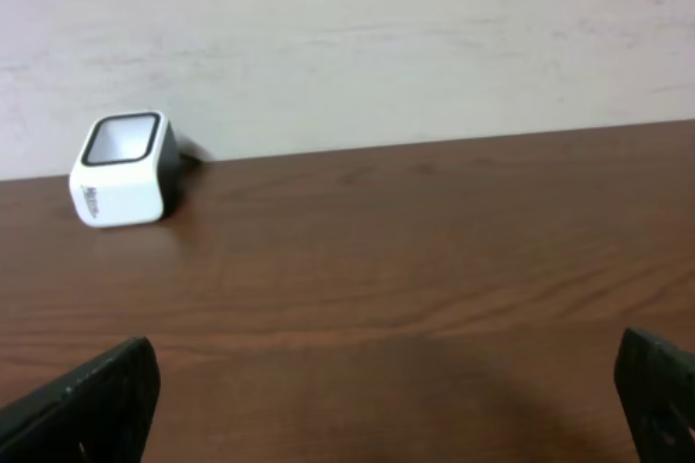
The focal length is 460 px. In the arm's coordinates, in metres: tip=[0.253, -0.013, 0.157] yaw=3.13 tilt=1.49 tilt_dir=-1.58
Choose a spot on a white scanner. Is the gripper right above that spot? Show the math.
White scanner: pixel (120, 171)
Where the gripper would land: below the image
Gap right in the image: about -0.267 m
Gap up in the image: about 0.342 m
Image right, in the arm's axes = (cos(yaw), sin(yaw)) = (cos(3.13), sin(3.13)) = (-1.000, 0.012)
Image up, in the arm's axes = (-sin(yaw), cos(yaw)) = (-0.012, -1.000)
Move = gap right * image right + gap up * image up = -0.267 * (-1.000, 0.012) + 0.342 * (-0.012, -1.000) = (0.263, -0.345) m
Target = tip + move = (0.253, -0.013) + (0.263, -0.345) = (0.516, -0.358) m
Distance to move = sqrt(0.263^2 + (-0.345)^2) = 0.434 m
Lined up (within 0.02 m)? 0.434 >= 0.02, so no
